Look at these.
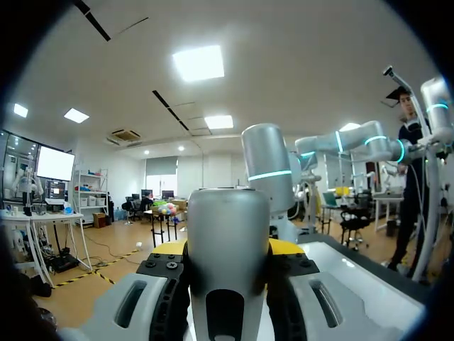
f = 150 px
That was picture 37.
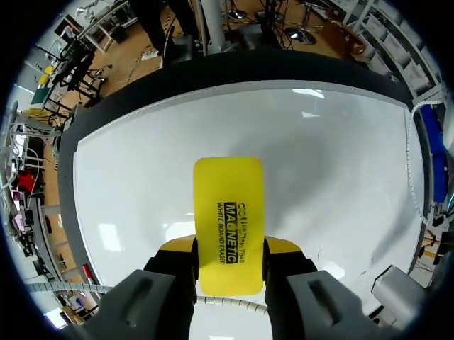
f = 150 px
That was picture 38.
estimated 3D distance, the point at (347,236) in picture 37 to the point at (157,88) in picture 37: 4.16 meters
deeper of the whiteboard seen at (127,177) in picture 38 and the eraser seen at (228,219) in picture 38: the whiteboard
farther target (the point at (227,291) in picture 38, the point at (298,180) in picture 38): the point at (298,180) in picture 38
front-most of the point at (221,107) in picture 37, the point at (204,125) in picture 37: the point at (221,107) in picture 37
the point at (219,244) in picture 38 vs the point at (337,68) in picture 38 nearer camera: the point at (219,244) in picture 38
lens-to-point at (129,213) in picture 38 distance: 0.18 meters
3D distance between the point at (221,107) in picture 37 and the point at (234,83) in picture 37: 0.75 meters
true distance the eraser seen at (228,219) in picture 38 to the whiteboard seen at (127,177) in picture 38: 0.17 meters
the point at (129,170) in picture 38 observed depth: 0.18 meters
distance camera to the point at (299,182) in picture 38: 0.16 meters
